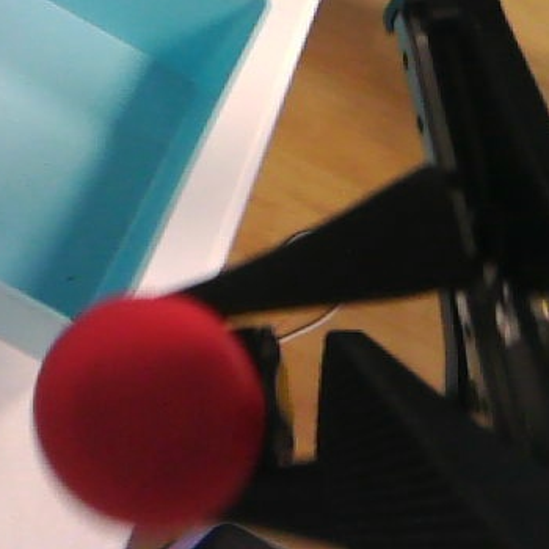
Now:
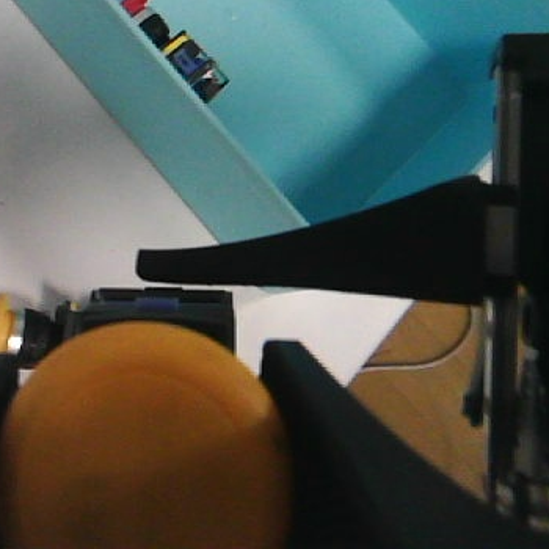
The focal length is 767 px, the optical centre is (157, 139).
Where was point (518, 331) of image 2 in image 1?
moved
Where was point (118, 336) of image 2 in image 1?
moved
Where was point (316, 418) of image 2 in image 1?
on the gripper
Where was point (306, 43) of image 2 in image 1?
[22, 92]
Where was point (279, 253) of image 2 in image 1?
moved
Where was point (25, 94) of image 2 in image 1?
out of view
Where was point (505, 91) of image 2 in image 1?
moved
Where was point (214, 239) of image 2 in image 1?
out of view
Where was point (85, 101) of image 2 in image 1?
out of view
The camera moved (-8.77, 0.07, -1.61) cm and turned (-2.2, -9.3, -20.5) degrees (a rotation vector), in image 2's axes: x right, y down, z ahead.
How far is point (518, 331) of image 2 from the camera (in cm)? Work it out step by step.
In image 1: it moved, so can't triangulate
Depth by eye ≈ 15.4 cm
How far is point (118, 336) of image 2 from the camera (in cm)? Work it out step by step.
In image 1: it moved, so can't triangulate
Depth by eye ≈ 9.1 cm
